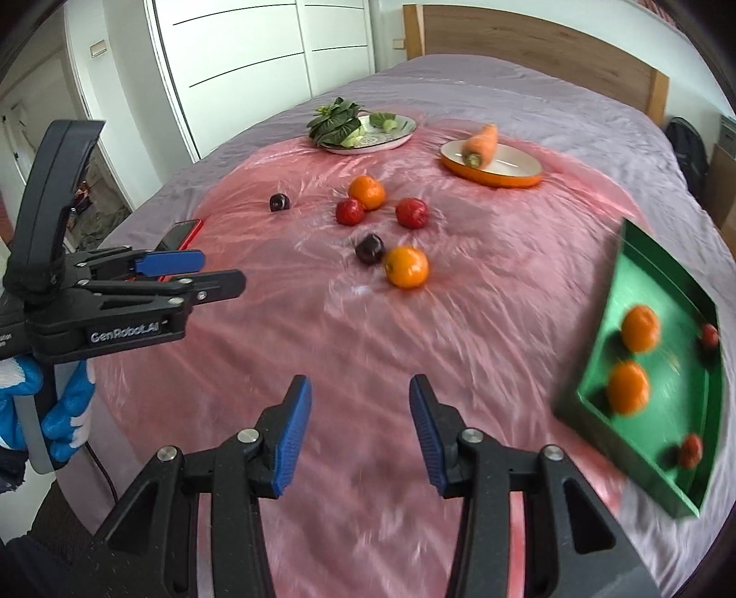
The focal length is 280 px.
Give me the depth of point [192, 223].
[A] 1225 mm [B] 372 mm [C] 823 mm [D] 553 mm
[B]
how far away is point [587, 409] from the camera in this shot
[A] 63 mm [B] 129 mm
[B]
How far is point [328, 80] from me, looking through this camera?
[A] 802 mm [B] 1153 mm
[B]
